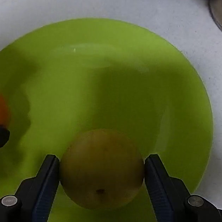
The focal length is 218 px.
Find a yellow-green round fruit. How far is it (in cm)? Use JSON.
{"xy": [101, 169], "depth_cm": 9.8}
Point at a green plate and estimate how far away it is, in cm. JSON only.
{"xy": [99, 70], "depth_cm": 20.6}
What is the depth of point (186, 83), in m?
0.177
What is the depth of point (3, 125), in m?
0.149
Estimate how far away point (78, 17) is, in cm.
26.4
